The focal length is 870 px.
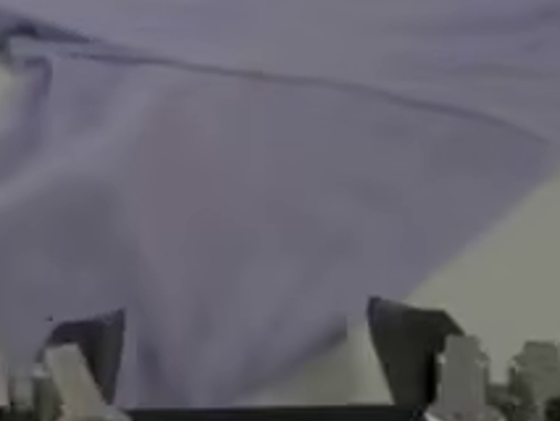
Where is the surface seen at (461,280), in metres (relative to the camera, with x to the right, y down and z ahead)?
(0.054, 0.021, 0.269)

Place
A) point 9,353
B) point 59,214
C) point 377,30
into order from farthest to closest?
1. point 377,30
2. point 59,214
3. point 9,353

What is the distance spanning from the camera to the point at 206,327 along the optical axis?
0.25 m

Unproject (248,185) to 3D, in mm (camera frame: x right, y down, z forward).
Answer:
(-11, -9, 299)

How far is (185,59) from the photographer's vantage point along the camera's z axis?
0.36 meters

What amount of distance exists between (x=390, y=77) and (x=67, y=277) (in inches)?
6.19

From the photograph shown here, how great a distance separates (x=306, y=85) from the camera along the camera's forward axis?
34.7cm

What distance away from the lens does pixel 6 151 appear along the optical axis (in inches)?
12.39

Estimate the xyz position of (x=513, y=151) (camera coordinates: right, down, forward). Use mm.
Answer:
(83, -22, 317)

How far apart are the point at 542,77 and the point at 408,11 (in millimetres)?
72

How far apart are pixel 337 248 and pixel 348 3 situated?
0.16 metres

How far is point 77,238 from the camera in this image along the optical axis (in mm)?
278

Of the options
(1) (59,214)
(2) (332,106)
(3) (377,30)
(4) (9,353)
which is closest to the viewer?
(4) (9,353)

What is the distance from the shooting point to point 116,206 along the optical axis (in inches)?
11.42

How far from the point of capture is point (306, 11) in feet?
1.29

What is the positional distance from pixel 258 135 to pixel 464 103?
81 mm

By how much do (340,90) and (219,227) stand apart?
9.0 centimetres

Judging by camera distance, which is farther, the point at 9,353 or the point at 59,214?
the point at 59,214

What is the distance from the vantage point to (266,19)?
1.272ft

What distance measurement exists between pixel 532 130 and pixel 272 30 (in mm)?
122

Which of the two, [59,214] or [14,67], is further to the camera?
[14,67]

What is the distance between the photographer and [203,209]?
291 mm
